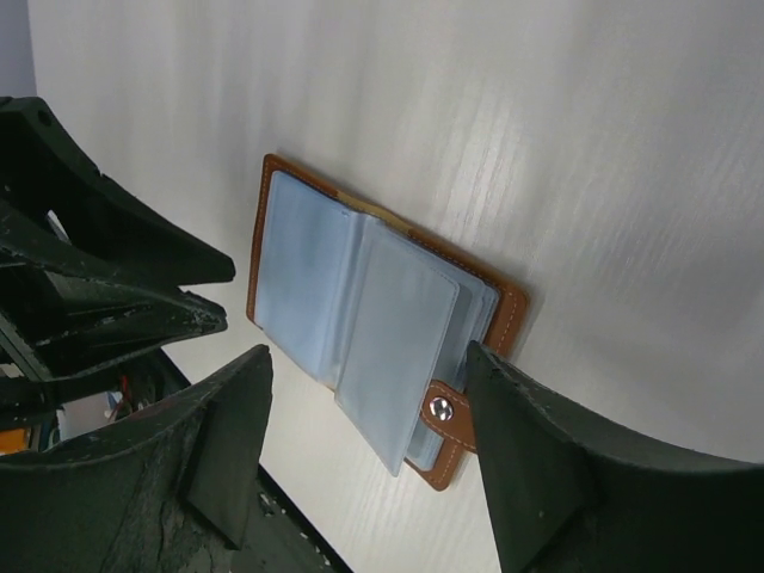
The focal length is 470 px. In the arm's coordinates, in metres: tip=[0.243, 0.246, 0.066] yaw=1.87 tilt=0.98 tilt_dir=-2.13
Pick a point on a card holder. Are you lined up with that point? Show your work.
Card holder: at (373, 303)
Where the gripper would land if lowered straight down: (444, 329)
Gap right in the picture ≈ -0.040 m
Gap up in the picture ≈ 0.004 m
Picture right, in the arm's axes = (cos(yaw), sin(yaw)) = (cos(1.87), sin(1.87)) = (-0.295, 0.956)
Picture up, in the arm's axes = (-sin(yaw), cos(yaw)) = (-0.956, -0.295)
Move = gap right × picture right + gap up × picture up = -0.040 × (-0.295, 0.956) + 0.004 × (-0.956, -0.295) = (0.008, -0.039) m
Target = tip + move = (0.243, 0.246) + (0.008, -0.039) = (0.251, 0.207) m
Distance to move = √(0.008² + (-0.039)²) = 0.040 m
Lined up (within 0.02 m)? 0.040 ≥ 0.02, so no
